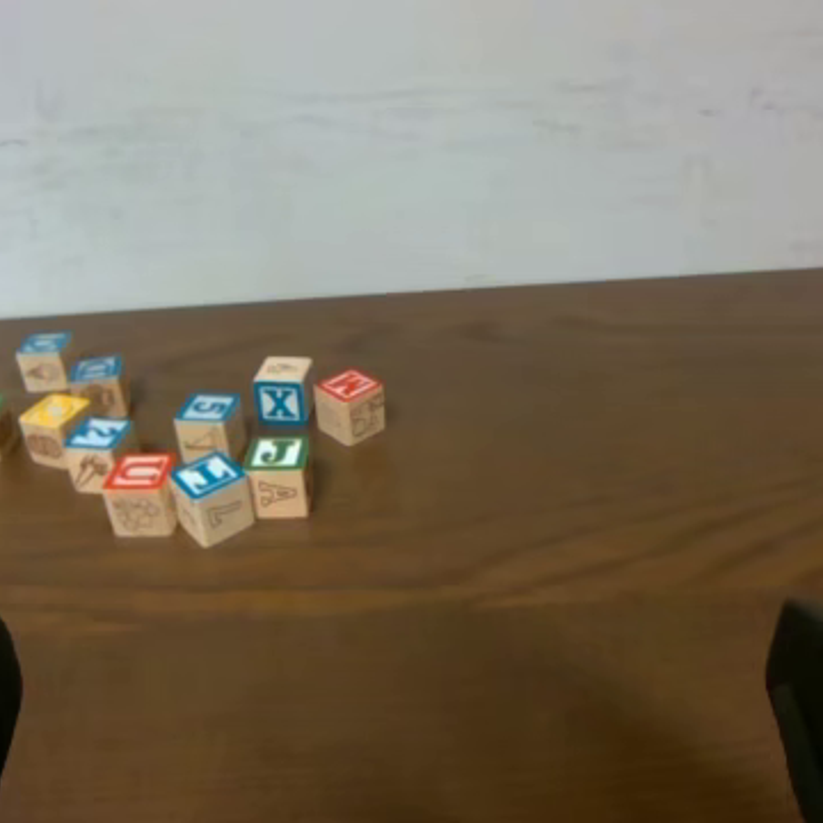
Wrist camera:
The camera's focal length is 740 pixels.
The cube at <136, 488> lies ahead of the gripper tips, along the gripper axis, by 238 mm.
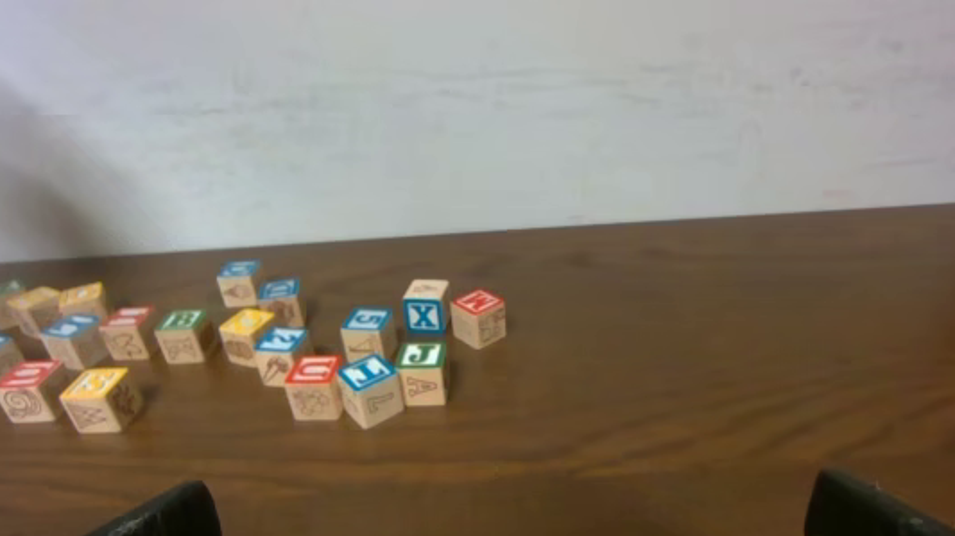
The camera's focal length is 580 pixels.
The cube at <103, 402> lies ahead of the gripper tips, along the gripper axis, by 232 mm.
